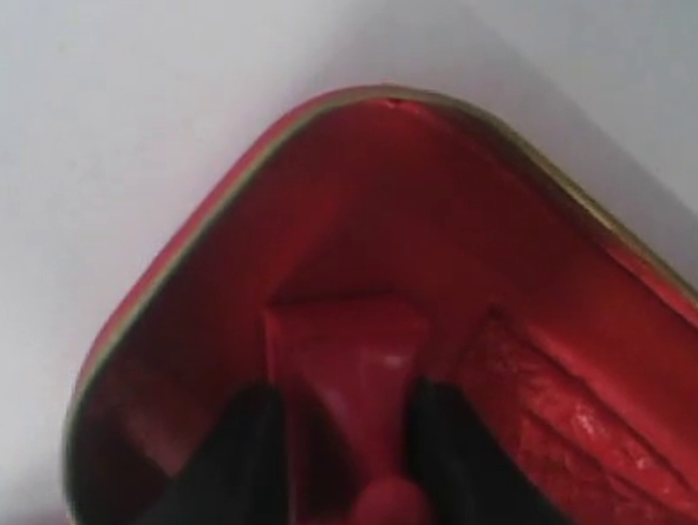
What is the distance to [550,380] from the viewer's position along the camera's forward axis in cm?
14.4

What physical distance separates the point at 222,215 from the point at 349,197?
0.064ft

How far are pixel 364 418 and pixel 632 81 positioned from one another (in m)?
0.08

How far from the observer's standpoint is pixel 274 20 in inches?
5.43

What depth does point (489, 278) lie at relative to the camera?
13.9 centimetres

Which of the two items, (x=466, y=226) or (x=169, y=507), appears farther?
(x=466, y=226)

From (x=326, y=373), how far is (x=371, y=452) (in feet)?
0.05

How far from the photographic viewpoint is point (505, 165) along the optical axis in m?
0.14

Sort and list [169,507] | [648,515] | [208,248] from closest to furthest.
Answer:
[169,507], [208,248], [648,515]

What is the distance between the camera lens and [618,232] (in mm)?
144

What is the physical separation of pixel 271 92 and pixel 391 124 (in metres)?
0.02

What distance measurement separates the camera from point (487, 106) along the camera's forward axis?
5.68 inches

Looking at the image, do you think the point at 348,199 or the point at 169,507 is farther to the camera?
the point at 348,199

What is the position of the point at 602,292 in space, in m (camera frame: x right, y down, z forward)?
(0.041, 0.005, 0.143)

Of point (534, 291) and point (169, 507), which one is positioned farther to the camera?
point (534, 291)

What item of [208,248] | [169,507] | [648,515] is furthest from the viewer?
[648,515]

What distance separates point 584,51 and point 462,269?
43 millimetres

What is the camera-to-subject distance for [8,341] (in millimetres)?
137

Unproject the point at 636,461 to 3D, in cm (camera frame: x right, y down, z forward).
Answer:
(4.8, 3.3, 15.0)

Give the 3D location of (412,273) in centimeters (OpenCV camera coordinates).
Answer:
(1.0, 0.2, 13.7)

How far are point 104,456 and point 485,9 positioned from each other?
9.2 cm

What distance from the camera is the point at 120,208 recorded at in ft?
0.45

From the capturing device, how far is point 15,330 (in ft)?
0.45
